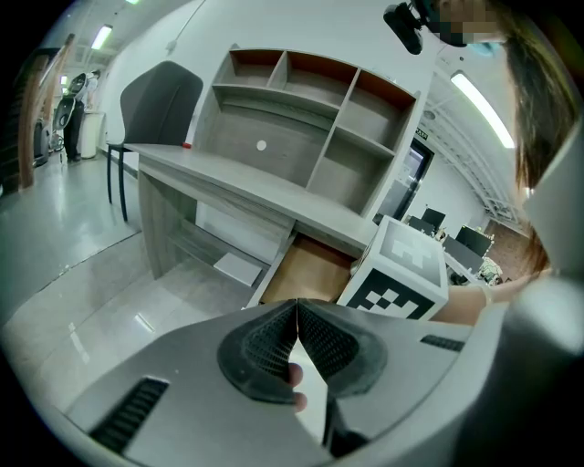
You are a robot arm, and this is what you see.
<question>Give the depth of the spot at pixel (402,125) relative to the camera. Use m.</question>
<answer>0.376m</answer>
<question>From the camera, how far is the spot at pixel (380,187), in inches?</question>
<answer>17.9in</answer>
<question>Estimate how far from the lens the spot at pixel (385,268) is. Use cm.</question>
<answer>8.0cm</answer>
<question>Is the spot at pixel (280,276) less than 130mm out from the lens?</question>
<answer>no</answer>
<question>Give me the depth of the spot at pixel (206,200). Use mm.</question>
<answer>302mm</answer>
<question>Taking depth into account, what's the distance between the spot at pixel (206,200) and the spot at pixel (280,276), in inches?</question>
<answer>10.0in</answer>
